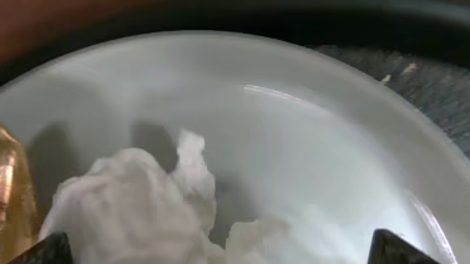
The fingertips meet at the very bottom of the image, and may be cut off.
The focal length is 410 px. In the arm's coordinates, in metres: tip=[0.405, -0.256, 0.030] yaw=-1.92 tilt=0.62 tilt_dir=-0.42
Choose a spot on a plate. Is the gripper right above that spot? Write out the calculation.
Plate: pixel (324, 135)
Going straight down, the gripper lands at: (215, 232)
Gap right in the image: about 0.036 m
Gap up in the image: about 0.032 m
Image right, in the arm's axes = (cos(yaw), sin(yaw)) = (cos(-1.92), sin(-1.92)) = (-0.342, -0.940)
Image up, in the arm's axes = (-sin(yaw), cos(yaw)) = (0.940, -0.342)
Move = gap right * image right + gap up * image up = 0.036 * (-0.342, -0.940) + 0.032 * (0.940, -0.342) = (0.018, -0.045) m
New position = tip + move = (0.405, -0.256) + (0.018, -0.045) = (0.423, -0.301) m
Length of the move = sqrt(0.018^2 + (-0.045)^2) = 0.048 m
Lined up (within 0.02 m)? 0.048 >= 0.02, so no
